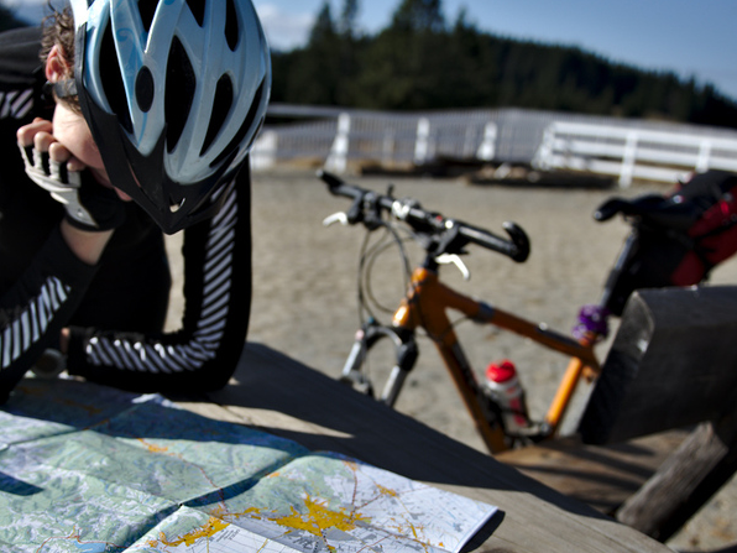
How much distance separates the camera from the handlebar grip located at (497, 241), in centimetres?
Roughly 152.0 centimetres from the viewpoint.
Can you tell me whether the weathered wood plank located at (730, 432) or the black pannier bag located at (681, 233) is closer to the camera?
That's the weathered wood plank.
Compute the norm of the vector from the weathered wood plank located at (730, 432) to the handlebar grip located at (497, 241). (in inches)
About 18.7 inches, straight-line.
